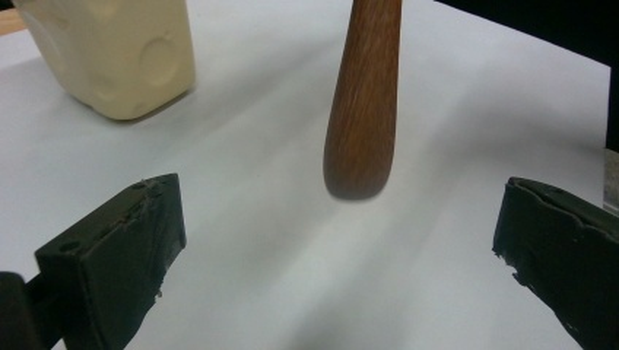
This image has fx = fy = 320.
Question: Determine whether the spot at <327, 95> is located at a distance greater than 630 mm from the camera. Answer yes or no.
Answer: no

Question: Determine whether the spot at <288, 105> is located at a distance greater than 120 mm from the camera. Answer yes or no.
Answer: yes

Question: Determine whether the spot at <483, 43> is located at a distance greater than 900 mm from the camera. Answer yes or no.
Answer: no

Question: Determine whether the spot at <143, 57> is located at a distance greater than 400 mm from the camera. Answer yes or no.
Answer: no

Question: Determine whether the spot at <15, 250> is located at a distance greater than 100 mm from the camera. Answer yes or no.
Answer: yes

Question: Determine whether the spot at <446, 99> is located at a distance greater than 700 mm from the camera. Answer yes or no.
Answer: no

